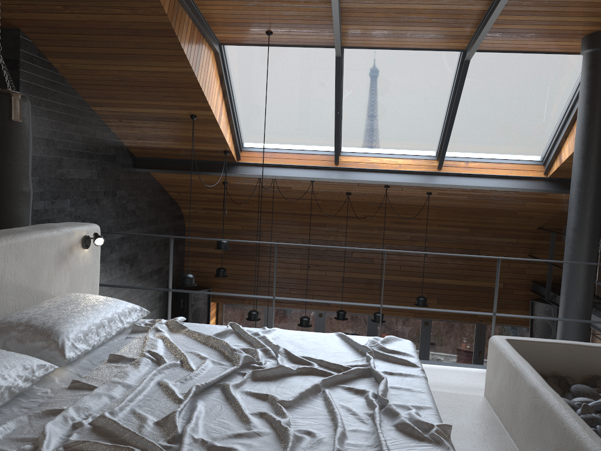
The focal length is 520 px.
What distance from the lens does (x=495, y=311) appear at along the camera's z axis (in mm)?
4307

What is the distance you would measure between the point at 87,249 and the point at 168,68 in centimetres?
233

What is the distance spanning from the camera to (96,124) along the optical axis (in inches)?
232

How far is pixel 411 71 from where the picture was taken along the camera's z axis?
573 centimetres

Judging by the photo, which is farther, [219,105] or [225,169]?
[225,169]

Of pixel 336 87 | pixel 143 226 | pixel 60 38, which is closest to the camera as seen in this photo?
pixel 60 38

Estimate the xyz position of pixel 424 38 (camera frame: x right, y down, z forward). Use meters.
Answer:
(1.22, -1.82, 5.10)

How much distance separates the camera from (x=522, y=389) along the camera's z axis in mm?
2501

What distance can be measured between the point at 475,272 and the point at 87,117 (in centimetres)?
645

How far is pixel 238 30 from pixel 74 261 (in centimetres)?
313

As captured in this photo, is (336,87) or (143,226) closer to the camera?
(336,87)

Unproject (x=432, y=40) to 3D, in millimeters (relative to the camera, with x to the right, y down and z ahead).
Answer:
(1306, -1817, 5136)

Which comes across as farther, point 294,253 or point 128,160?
point 294,253

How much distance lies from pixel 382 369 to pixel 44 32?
4.09 meters

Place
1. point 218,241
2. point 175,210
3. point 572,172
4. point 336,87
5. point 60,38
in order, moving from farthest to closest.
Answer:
point 175,210
point 218,241
point 336,87
point 572,172
point 60,38

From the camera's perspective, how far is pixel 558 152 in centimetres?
617

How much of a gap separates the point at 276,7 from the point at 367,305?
2747 mm

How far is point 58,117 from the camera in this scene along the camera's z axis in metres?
5.14

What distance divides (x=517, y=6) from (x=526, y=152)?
2.59 metres

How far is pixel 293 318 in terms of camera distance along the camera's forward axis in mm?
9663

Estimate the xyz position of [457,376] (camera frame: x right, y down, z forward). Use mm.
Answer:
(1220, 1179, 4046)

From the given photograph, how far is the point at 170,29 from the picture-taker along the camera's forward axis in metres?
4.31

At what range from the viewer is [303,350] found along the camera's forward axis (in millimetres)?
2503
